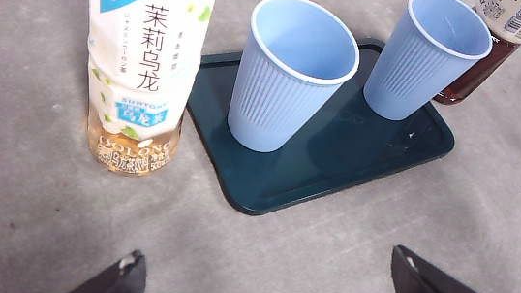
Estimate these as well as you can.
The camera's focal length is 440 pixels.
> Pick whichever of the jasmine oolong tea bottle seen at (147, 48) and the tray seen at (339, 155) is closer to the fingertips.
the jasmine oolong tea bottle
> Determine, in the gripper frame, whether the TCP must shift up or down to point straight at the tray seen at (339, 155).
down
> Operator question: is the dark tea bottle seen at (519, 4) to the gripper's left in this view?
no
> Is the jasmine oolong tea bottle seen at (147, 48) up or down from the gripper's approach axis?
up
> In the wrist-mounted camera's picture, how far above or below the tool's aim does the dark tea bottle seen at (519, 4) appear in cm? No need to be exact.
6 cm up
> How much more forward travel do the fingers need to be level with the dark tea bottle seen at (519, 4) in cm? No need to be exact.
30 cm
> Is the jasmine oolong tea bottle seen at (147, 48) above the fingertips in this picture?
yes
